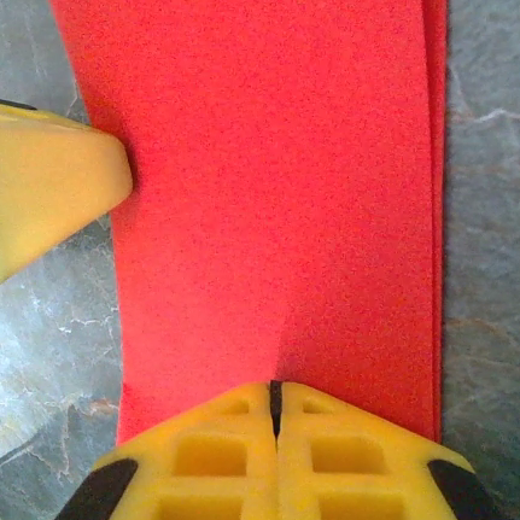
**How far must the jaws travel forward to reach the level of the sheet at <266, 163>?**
11 mm

